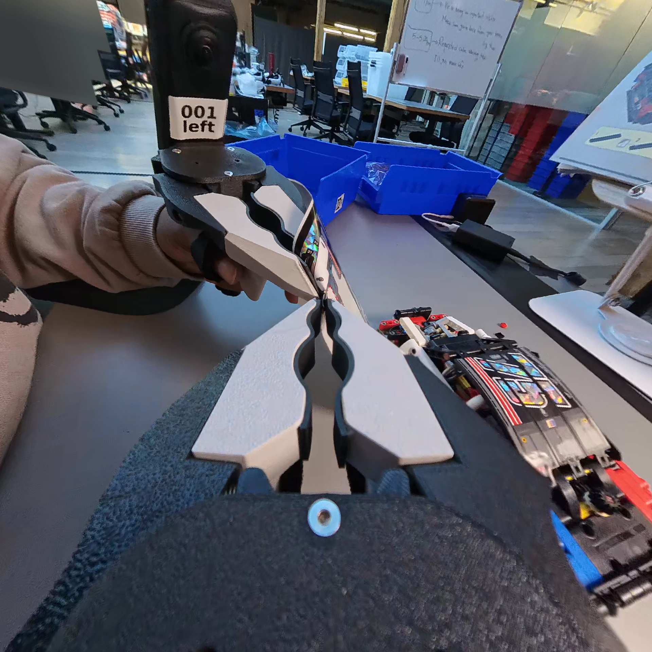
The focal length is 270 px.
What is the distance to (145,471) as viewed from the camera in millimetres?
60

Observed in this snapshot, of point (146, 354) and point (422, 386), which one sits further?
point (146, 354)

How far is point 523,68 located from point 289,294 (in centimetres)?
565.7

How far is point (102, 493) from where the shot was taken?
17.9cm

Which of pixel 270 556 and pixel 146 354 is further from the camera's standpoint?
pixel 146 354

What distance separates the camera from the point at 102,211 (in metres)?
0.24

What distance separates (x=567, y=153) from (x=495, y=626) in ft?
1.77

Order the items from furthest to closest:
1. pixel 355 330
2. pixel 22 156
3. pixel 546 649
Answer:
pixel 22 156 > pixel 355 330 > pixel 546 649

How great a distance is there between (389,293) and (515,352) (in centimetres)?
19.1

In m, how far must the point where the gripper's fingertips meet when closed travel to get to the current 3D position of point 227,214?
0.08

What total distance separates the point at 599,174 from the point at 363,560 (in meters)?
0.50

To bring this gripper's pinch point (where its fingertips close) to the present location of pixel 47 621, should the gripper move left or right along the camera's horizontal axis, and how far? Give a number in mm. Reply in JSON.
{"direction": "left", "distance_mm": 42}

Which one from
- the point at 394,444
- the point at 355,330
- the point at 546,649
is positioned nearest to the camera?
the point at 546,649

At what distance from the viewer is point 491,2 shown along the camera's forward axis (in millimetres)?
2114

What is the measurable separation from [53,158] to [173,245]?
367.9 centimetres

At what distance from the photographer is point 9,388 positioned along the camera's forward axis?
20.5 centimetres

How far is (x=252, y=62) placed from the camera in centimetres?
344.8

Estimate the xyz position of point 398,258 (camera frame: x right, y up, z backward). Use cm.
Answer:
(12.5, 11.7, -47.2)

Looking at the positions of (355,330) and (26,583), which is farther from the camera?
(26,583)

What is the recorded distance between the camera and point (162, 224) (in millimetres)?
229

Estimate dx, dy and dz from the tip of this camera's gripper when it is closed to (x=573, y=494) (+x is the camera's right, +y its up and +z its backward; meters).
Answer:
(0.145, -0.114, -0.008)

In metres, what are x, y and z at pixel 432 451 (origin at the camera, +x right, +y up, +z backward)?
(0.025, -0.030, -0.065)

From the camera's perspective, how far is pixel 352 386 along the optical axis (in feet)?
0.27

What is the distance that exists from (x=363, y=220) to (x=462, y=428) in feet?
1.86

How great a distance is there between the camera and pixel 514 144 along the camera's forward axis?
4.10 metres

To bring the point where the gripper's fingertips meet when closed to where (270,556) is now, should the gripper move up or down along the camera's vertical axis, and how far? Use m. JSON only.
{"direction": "down", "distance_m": 0.052}

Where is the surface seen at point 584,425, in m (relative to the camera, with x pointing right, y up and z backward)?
(0.176, -0.067, -0.186)
